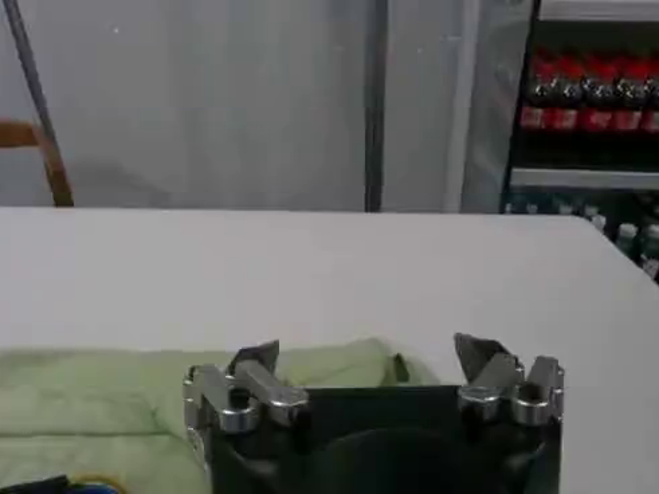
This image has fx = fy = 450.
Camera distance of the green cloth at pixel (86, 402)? 351 mm.
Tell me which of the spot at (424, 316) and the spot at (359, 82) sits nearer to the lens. The spot at (424, 316).
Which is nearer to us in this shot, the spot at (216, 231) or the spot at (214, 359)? The spot at (214, 359).
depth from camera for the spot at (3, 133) 1388 mm.
